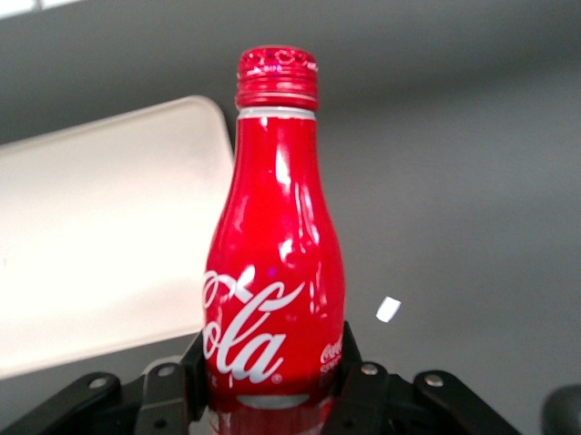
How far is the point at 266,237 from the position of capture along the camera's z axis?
103 mm

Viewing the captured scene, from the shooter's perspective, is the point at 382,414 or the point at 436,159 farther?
the point at 436,159

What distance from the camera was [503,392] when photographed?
0.41 metres

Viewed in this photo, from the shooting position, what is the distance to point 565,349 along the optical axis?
407mm

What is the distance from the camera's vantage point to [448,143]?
1.317 feet

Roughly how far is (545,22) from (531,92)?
79mm

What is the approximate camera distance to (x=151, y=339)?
428mm

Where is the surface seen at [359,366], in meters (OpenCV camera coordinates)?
(0.021, 0.046, 0.107)

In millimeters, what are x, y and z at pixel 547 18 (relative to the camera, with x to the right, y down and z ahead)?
(290, -225, 389)

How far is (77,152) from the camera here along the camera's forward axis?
0.42m

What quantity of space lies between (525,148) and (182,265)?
424 mm

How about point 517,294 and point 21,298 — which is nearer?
point 517,294

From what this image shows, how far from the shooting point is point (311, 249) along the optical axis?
0.10 meters

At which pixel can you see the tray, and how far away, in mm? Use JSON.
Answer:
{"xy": [108, 244], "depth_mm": 425}

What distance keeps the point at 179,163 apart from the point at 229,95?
9.9 cm

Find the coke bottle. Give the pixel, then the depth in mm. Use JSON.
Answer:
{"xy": [277, 262], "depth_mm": 101}

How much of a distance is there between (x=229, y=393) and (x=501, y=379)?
42.9 cm

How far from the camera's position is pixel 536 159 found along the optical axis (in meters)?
0.40

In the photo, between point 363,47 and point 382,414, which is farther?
point 363,47
